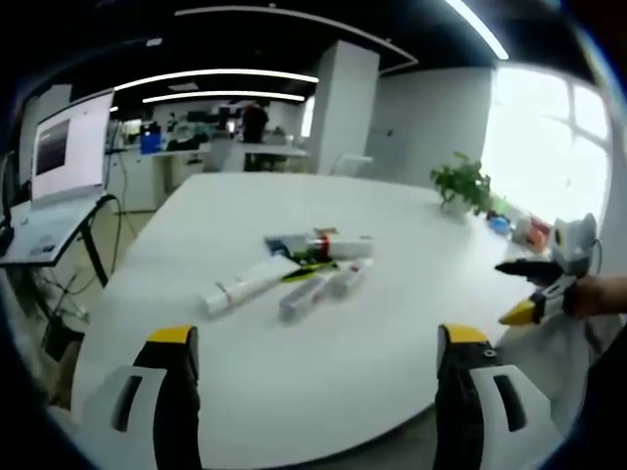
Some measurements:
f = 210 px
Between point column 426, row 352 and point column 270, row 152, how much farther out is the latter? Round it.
about 219 cm
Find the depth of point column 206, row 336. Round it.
about 23 cm
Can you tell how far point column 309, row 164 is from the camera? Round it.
about 316 cm
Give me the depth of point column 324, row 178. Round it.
about 115 cm
